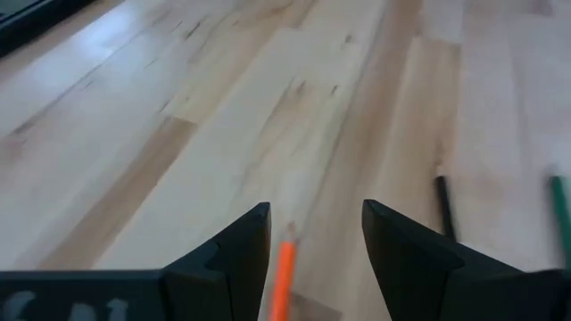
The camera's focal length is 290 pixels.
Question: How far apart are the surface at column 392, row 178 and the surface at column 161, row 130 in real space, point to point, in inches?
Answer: 6.7 inches.

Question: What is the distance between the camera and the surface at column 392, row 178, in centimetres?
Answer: 18.8 centimetres.

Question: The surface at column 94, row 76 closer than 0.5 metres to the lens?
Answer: Yes.

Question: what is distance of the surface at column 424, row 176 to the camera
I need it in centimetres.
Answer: 18.9 centimetres.

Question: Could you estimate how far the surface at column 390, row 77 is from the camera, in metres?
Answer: 0.251 metres.

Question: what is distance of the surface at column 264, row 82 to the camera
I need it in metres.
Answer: 0.248 metres.

